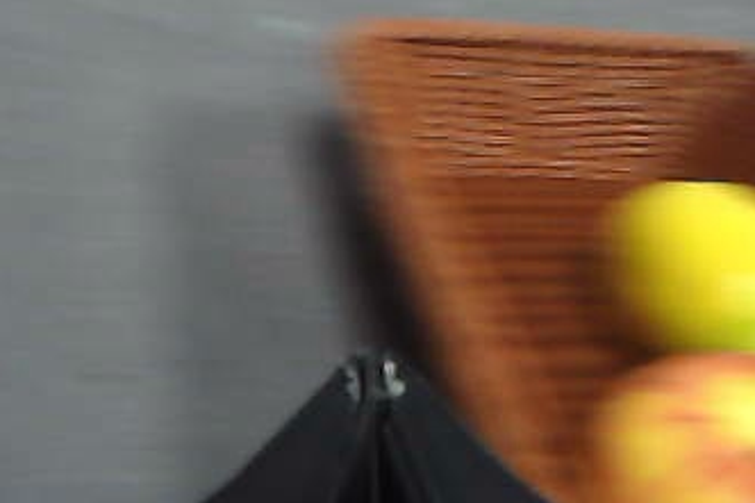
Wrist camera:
Question: on the wrist cam picture how far up or down is the red apple at (737,467) from where the fingers aim
Measure in cm.
Answer: 5.8 cm down.

Question: The yellow lemon at (724,267) or the brown woven wicker basket at (501,133): which one is nearer the fingertips?
Answer: The yellow lemon.

Question: Along the viewing direction, how far away is the red apple at (737,467)? Measure in cm.
Answer: 21.1 cm.

